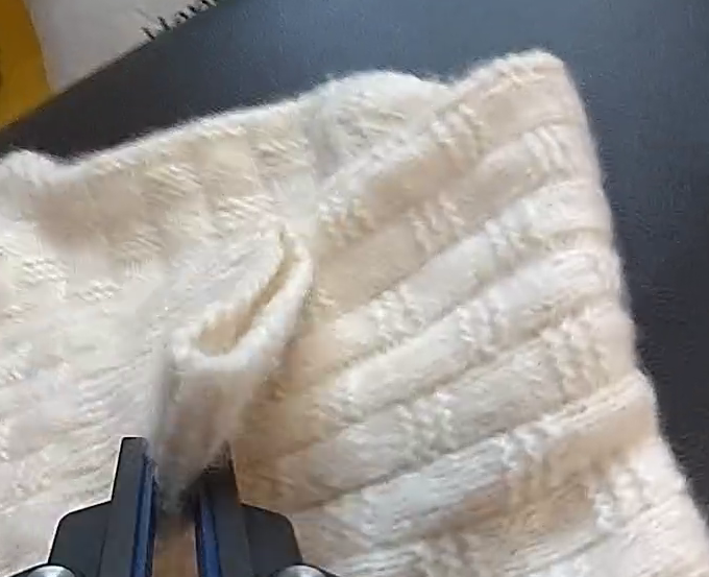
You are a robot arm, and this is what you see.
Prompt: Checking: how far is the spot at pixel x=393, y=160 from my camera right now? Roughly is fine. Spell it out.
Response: one hundred sixty-four millimetres

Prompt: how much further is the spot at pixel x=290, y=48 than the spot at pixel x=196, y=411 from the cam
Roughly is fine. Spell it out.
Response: one hundred twenty-six millimetres

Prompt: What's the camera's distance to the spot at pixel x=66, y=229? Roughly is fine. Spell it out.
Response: two hundred fourteen millimetres

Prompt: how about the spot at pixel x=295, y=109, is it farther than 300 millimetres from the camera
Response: no

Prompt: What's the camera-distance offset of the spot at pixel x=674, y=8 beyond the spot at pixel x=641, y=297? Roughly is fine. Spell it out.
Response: thirty-two millimetres

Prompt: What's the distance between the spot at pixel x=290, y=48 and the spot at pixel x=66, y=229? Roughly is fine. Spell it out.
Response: one hundred twelve millimetres

